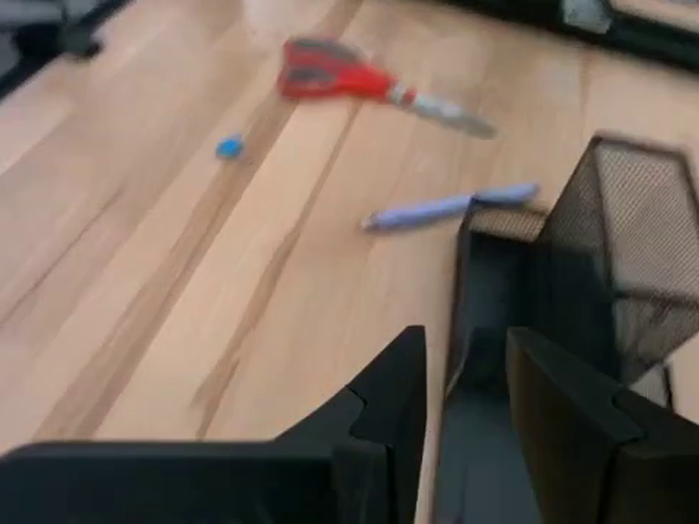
Distance from the fingertips to the blue marker seen at (414, 216): 0.215 meters.
